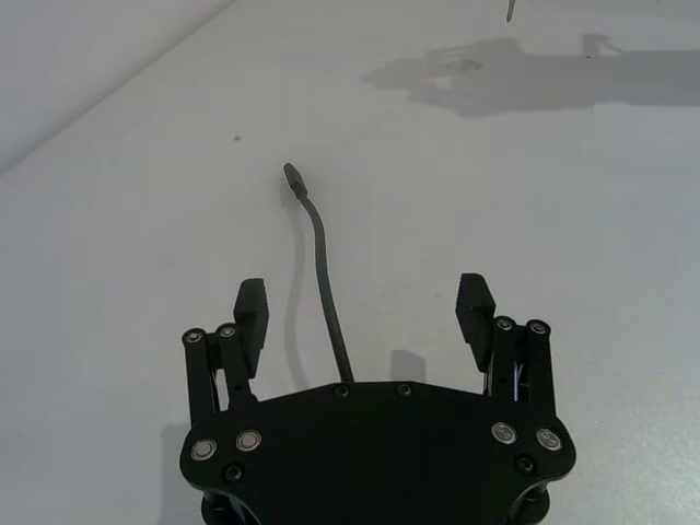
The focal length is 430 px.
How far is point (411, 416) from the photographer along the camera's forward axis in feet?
0.361

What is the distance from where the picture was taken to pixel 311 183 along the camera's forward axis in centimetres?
32.7

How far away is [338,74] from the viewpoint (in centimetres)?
39.9

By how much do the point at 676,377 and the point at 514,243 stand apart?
10.6cm

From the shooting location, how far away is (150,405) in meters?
0.253

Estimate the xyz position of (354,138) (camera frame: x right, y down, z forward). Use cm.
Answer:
(0.5, -10.1, 34.5)

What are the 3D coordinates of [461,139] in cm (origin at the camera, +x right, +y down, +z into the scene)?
(8.4, -9.4, 32.3)

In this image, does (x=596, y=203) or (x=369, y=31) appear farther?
(x=369, y=31)

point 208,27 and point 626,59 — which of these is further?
point 208,27

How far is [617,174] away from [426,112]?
5.79 inches

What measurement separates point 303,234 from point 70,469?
194 mm

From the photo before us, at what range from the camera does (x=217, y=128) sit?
38.8 cm

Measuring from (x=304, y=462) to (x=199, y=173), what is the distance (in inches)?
12.15

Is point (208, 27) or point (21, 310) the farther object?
point (208, 27)

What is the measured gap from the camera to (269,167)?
0.346m

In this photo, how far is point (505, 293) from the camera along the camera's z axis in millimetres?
249

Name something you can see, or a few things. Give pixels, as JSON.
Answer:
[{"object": "data cable", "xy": [319, 252]}]

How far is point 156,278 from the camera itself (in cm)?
30.5
